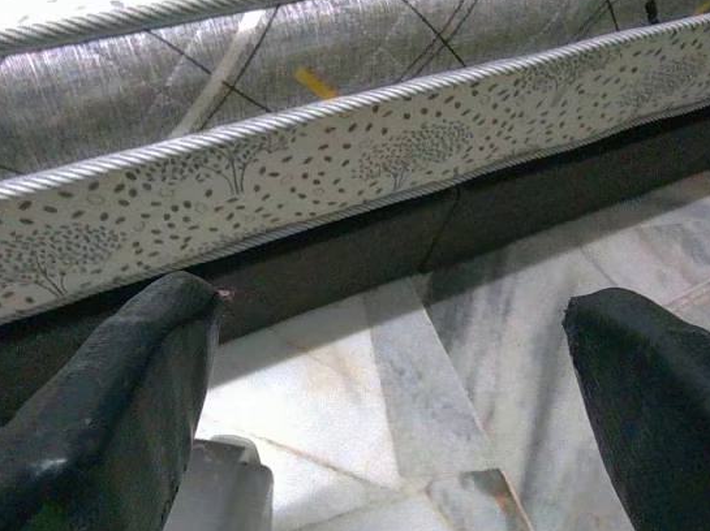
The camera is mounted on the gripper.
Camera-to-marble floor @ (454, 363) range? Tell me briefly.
Estimated at 0.665 meters.
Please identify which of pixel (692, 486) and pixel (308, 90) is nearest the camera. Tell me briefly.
Closer: pixel (692, 486)
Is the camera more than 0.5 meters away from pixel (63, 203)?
no
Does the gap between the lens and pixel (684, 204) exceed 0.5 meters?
yes
